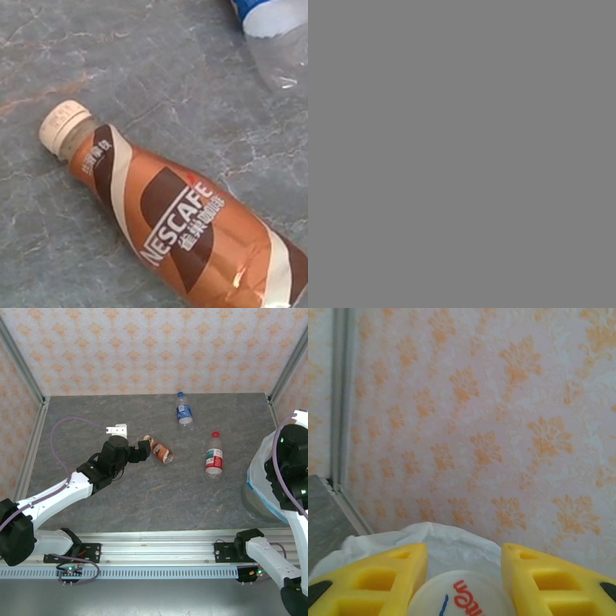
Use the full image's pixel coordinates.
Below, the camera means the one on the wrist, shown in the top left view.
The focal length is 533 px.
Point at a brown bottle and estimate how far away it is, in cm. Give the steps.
Position in the image: (180, 237)
Edges: (135, 252), (200, 176)
Size in the image = √((200 - 135)² + (252 - 176)²) = 100 px
Actual size ≈ 5.2 cm
Distance from the camera = focal length · actual size / size in the image = 533 · 5.2 / 100 = 27.7 cm
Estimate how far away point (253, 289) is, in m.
0.250
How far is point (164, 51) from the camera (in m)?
0.400
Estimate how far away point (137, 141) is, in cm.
34.8
